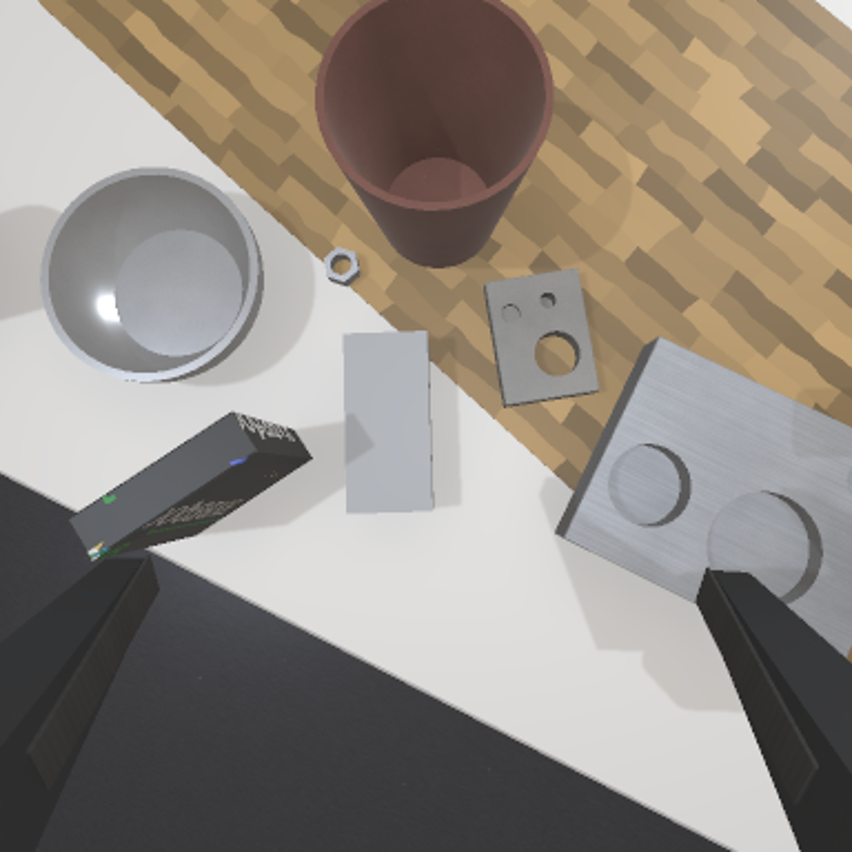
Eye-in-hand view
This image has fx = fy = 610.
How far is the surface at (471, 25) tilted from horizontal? 82 degrees
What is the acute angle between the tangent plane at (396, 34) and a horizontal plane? 82 degrees
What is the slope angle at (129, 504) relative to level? 0 degrees
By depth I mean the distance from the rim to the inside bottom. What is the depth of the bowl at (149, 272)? 3.1 centimeters
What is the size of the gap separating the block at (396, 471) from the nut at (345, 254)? 3.0 centimeters
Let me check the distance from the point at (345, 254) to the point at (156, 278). 9.7 centimeters
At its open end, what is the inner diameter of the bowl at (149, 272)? 9.3 centimeters
